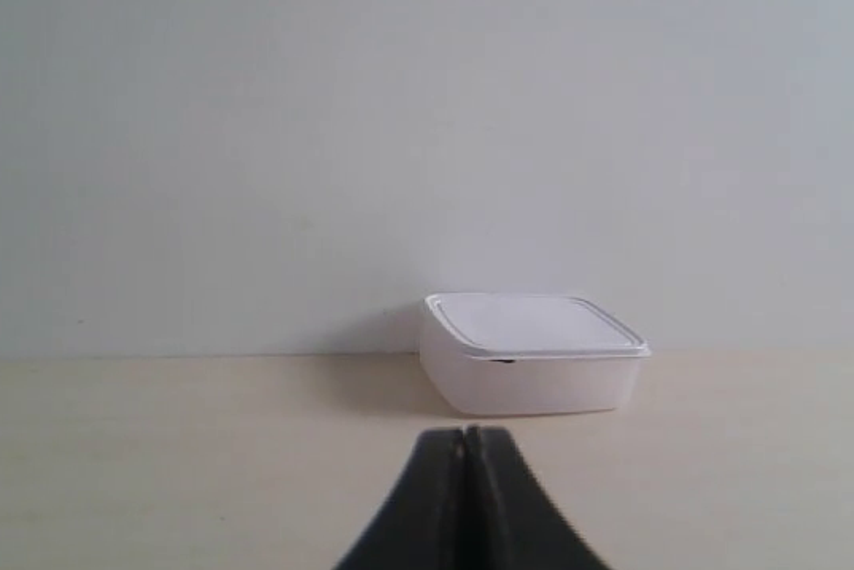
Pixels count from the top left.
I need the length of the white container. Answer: Around 7.8 inches, longest side.
